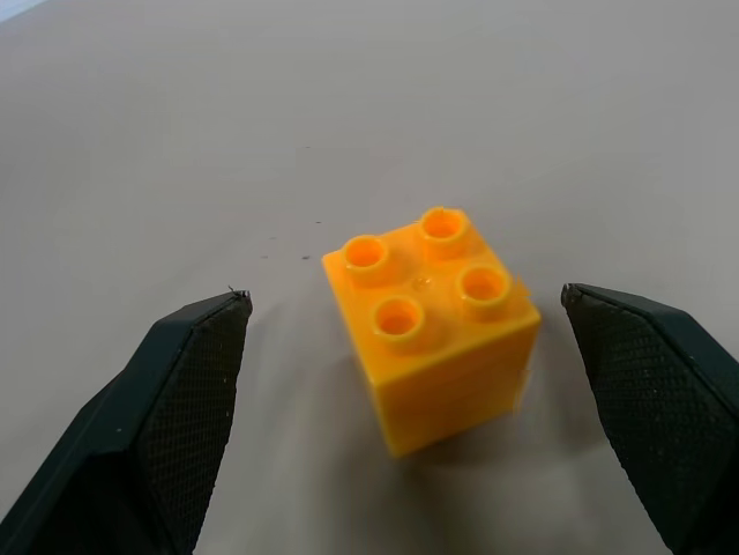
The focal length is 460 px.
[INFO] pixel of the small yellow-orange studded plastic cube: (x=430, y=325)
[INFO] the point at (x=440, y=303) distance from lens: 0.085 metres
